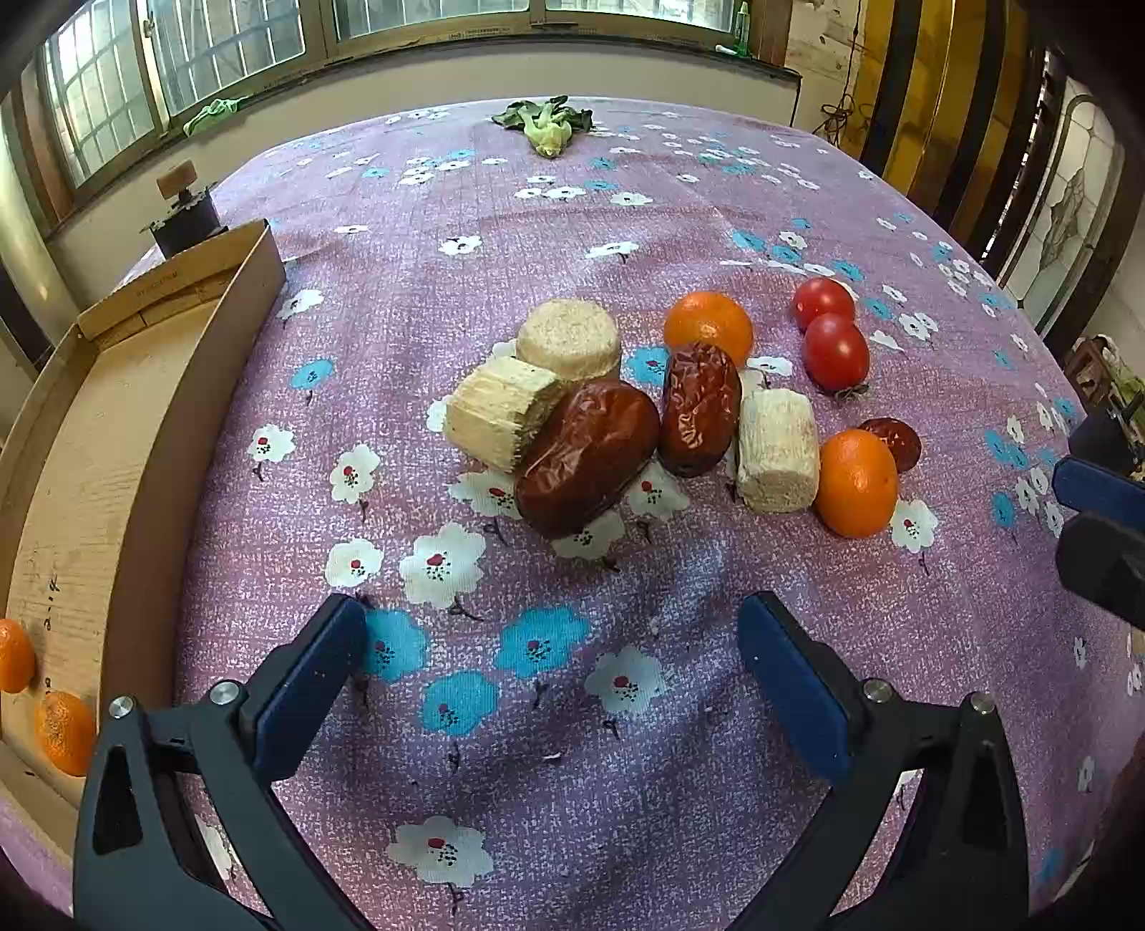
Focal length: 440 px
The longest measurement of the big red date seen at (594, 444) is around 5 centimetres.
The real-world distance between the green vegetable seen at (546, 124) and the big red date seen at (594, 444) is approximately 35 centimetres.
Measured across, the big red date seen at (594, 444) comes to 3 centimetres.
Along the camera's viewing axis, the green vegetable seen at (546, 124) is 30 centimetres out.
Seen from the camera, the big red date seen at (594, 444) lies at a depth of 11 centimetres.
